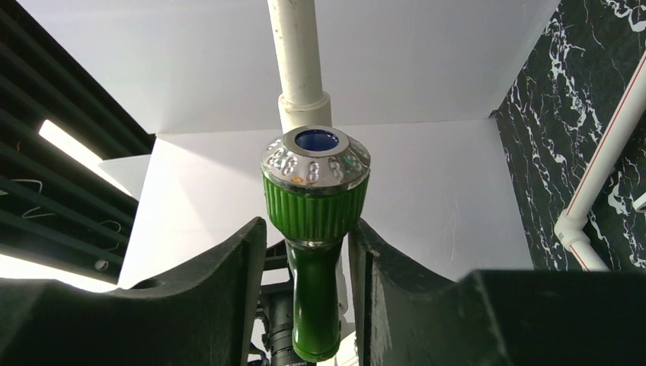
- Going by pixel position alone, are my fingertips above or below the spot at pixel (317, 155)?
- Below
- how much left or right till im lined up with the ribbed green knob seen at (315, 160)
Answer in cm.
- Right: 0.5 cm
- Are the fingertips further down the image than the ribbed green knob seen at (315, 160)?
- Yes
